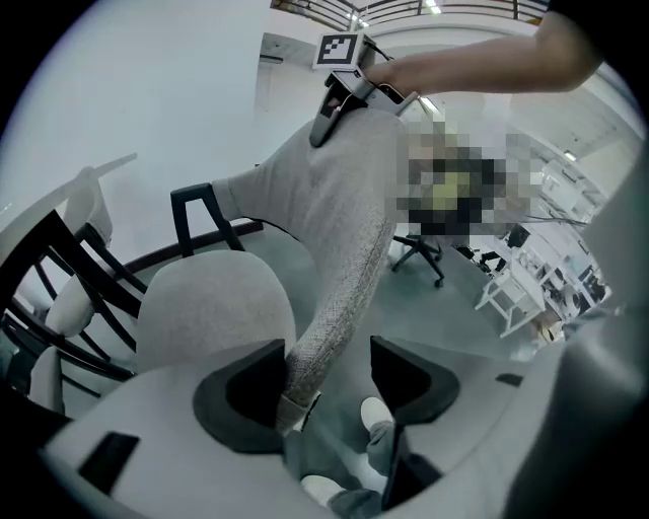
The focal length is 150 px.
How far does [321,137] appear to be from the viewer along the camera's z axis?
198mm

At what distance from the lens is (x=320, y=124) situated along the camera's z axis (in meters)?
0.181

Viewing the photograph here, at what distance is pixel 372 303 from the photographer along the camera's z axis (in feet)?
2.881

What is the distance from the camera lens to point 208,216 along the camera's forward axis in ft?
3.018
